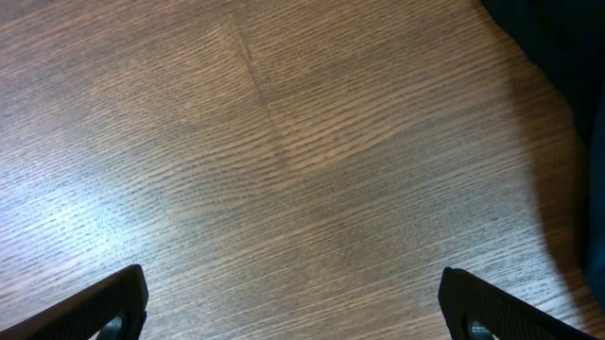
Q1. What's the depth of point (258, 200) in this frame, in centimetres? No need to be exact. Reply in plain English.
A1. It's 17 cm away.

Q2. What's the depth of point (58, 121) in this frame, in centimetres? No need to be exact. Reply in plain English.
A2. Looks like 18 cm.

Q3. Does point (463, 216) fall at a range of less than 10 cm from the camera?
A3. No

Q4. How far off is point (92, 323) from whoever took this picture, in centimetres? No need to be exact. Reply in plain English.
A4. 7 cm or so.

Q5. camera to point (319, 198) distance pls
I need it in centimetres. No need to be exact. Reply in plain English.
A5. Estimated at 17 cm.

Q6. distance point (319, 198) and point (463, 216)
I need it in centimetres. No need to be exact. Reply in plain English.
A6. About 8 cm, straight-line.

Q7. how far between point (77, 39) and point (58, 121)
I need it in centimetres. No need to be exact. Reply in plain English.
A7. It's about 5 cm.

